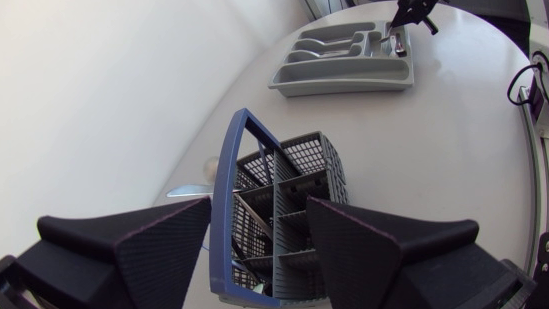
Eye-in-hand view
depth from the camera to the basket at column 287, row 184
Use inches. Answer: 12
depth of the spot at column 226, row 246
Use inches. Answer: 6
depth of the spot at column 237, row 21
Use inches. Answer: 32
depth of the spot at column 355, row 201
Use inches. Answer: 14
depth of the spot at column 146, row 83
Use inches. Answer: 23
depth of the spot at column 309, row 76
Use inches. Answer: 23
